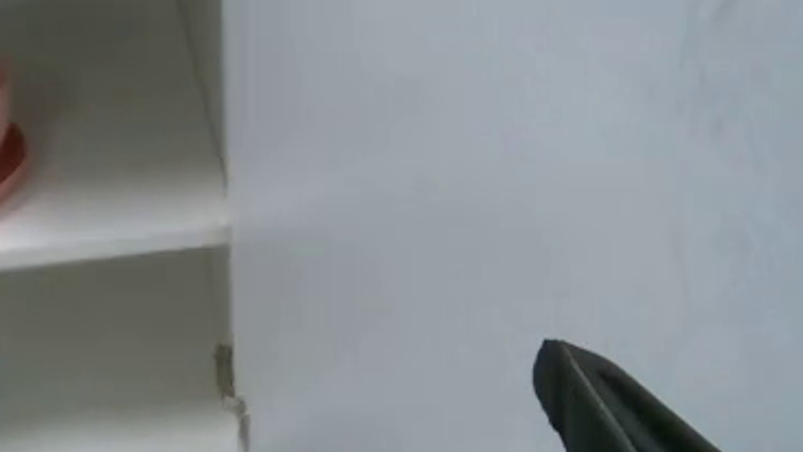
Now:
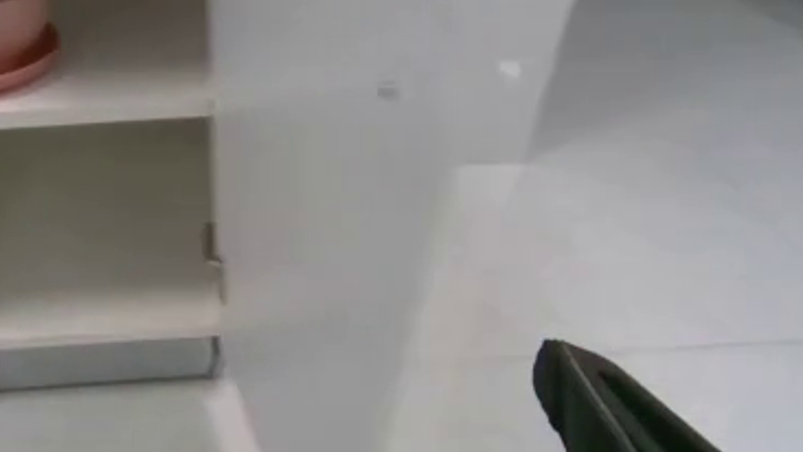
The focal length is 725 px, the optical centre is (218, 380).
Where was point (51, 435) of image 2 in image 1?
out of view
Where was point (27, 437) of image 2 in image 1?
out of view
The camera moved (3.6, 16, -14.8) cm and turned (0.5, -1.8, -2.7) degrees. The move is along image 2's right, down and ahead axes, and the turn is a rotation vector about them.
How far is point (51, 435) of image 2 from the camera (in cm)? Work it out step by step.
Match in image 1: out of view, so can't triangulate
Estimated depth ≈ 94.7 cm
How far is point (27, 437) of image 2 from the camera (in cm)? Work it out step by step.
Match in image 1: out of view, so can't triangulate
Estimated depth ≈ 94.5 cm
